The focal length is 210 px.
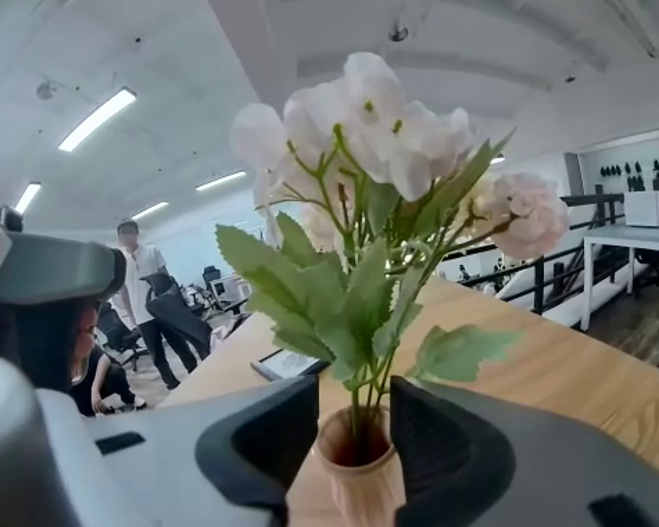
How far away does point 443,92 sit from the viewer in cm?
331.8

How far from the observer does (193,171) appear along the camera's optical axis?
4.786 m

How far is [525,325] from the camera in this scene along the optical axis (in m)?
0.299

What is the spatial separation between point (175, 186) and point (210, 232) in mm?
1651

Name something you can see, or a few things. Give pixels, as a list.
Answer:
- flowers (376,147)
- vase (358,486)

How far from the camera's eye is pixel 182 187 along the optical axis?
521.4cm

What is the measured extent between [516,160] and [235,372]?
6907 millimetres

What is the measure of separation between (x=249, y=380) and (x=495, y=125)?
7.331m

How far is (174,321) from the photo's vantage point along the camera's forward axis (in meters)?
1.159

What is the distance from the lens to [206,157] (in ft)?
14.365

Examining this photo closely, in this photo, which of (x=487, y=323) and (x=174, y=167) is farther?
(x=174, y=167)

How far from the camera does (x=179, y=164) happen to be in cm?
428.3

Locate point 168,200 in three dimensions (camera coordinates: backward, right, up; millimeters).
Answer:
(-5224, -4607, 1832)

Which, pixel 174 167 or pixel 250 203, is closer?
pixel 174 167

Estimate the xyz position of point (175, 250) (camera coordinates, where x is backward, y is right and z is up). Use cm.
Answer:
(-549.1, -448.4, 43.0)

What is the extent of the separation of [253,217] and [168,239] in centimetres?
265.9

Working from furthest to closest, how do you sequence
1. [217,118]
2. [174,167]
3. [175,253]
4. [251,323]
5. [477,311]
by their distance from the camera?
[175,253] → [174,167] → [217,118] → [251,323] → [477,311]

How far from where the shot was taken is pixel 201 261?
561.4 cm
